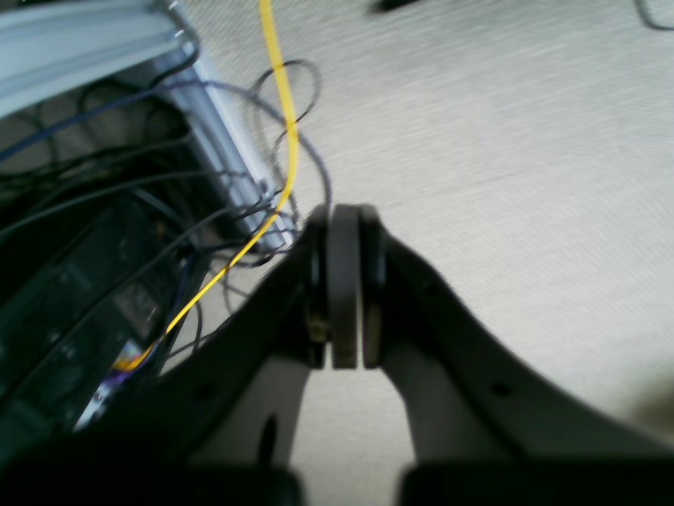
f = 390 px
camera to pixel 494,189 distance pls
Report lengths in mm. 334
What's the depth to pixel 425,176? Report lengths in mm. 327
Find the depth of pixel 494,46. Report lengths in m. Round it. 0.28
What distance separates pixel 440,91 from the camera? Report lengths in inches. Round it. 12
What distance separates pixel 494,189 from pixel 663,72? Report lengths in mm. 149
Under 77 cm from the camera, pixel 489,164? yes
